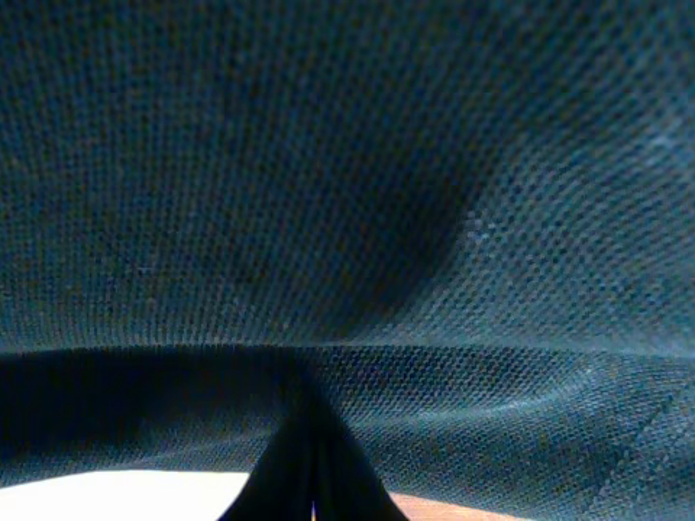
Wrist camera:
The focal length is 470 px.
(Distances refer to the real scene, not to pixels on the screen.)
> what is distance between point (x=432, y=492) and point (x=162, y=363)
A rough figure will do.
Estimated: 2 inches.
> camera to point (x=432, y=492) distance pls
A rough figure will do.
4 inches, roughly.
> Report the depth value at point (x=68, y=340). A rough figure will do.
3 inches or so.
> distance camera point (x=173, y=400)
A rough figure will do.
Its depth is about 3 inches.
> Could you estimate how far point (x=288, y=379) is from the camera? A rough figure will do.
3 inches or so.
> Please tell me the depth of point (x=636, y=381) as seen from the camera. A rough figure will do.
Approximately 3 inches.
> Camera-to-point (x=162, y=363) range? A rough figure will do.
Estimated at 3 inches.
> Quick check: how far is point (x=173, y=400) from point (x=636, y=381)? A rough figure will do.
I'd say 3 inches.
